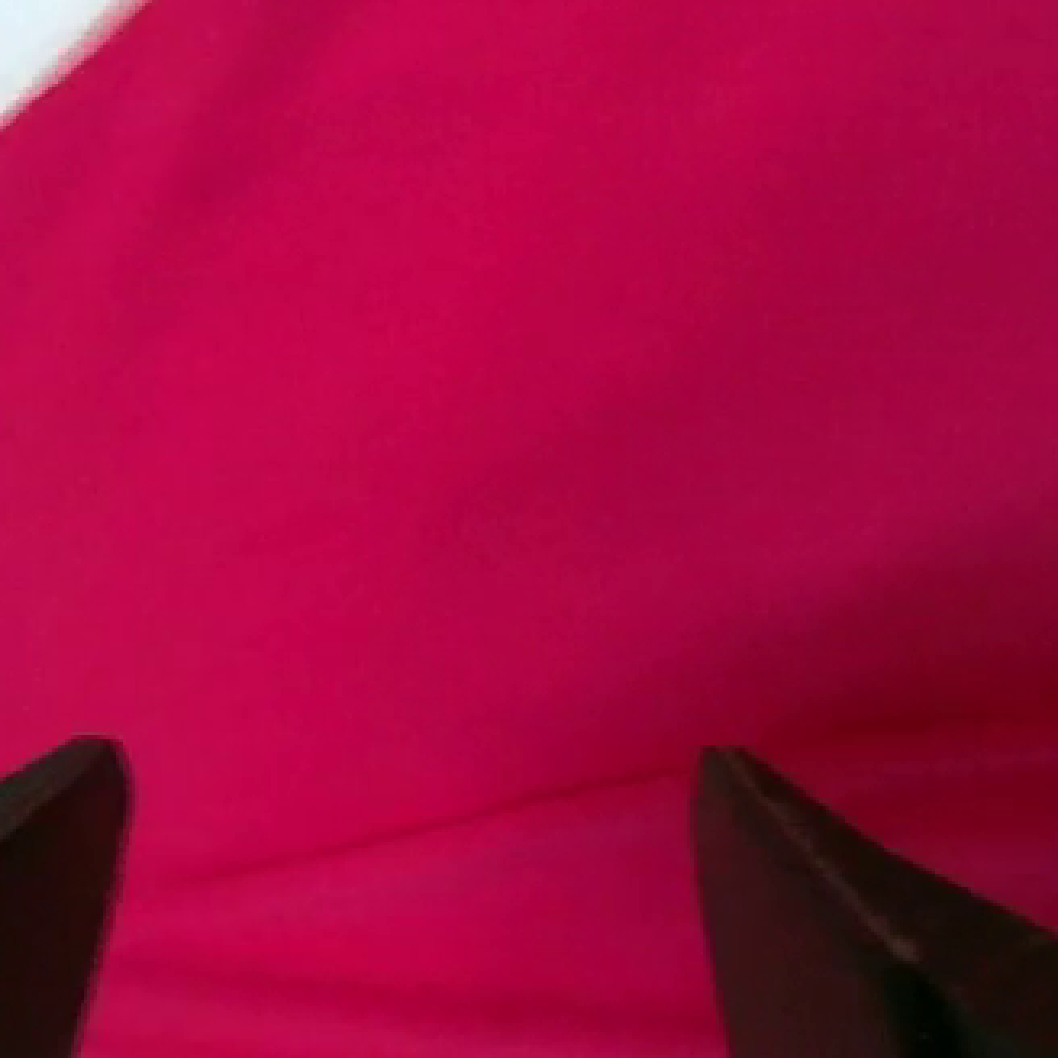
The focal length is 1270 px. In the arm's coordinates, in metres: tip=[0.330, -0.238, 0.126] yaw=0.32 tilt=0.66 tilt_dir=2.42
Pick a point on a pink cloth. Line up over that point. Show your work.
Pink cloth: at (730, 327)
Spot straight below the gripper: (633, 543)
Error right in the picture ≈ 0.016 m
Error up in the picture ≈ 0.042 m
Picture right, in the arm's axes = (cos(yaw), sin(yaw)) = (cos(0.32), sin(0.32)) = (0.949, 0.315)
Picture up, in the arm's axes = (-sin(yaw), cos(yaw)) = (-0.315, 0.949)
Move = error right × picture right + error up × picture up = 0.016 × (0.949, 0.315) + 0.042 × (-0.315, 0.949) = (0.002, 0.045) m
Target = tip + move = (0.330, -0.238) + (0.002, 0.045) = (0.332, -0.193) m
Length of the move = √(0.002² + 0.045²) = 0.045 m
Lined up before the move (within 0.02 m)? 0.045 ≥ 0.02, so no
